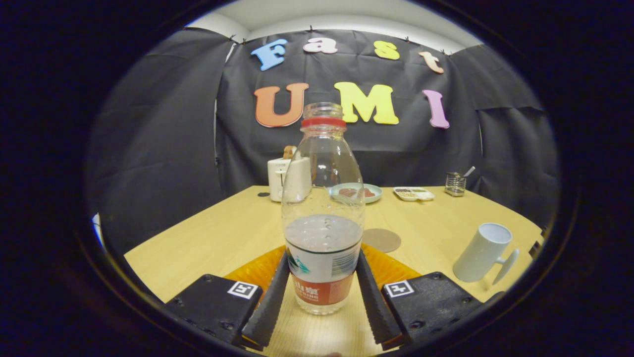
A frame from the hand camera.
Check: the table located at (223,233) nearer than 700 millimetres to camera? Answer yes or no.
yes
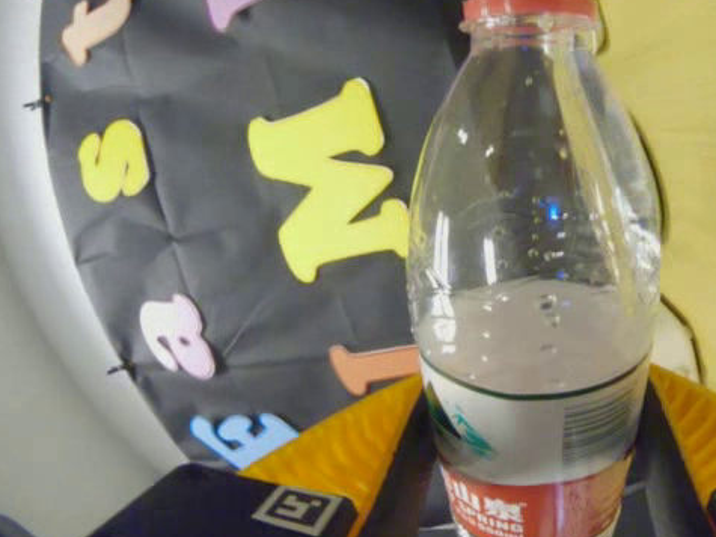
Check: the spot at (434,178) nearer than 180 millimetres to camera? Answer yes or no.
yes
